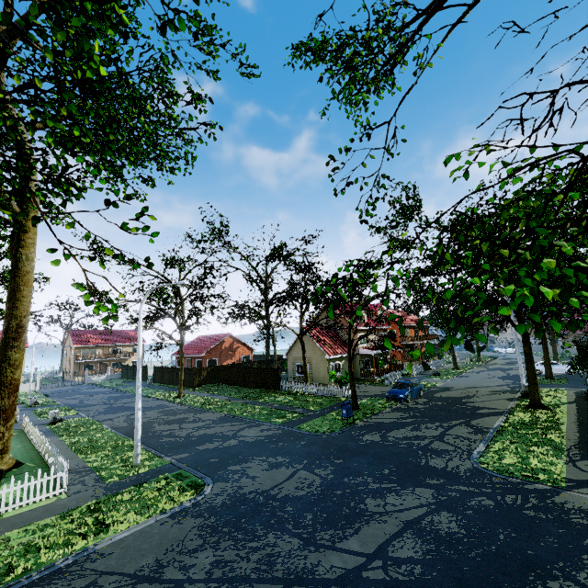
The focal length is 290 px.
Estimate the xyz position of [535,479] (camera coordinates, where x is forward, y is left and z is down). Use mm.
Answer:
(10664, -8748, 6715)

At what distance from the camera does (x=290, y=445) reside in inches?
611

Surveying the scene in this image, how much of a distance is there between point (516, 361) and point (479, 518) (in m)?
48.9

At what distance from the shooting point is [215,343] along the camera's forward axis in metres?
49.0

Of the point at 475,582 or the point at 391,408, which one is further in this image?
the point at 391,408

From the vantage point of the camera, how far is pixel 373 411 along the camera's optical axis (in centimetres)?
2114

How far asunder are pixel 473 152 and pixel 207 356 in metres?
48.0

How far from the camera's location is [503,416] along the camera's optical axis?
1848 cm

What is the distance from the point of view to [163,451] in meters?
15.7

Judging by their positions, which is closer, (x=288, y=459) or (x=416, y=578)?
(x=416, y=578)

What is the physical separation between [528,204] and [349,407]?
1710cm

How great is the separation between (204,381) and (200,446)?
22.7 metres

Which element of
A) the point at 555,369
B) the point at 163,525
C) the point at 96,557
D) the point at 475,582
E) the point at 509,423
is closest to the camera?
the point at 475,582

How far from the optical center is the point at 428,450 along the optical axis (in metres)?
13.8

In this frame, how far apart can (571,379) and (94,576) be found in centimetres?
3821

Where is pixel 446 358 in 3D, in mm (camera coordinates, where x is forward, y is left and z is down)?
(55812, -29040, 12296)

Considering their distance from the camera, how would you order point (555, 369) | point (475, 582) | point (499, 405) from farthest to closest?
point (555, 369), point (499, 405), point (475, 582)

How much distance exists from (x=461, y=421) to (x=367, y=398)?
8.54 metres

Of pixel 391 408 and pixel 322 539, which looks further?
pixel 391 408

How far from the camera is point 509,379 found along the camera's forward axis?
31062mm

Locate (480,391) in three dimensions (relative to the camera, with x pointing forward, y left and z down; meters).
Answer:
(25.98, -16.44, 8.65)

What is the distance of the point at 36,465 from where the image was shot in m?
14.4

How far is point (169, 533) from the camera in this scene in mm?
8781
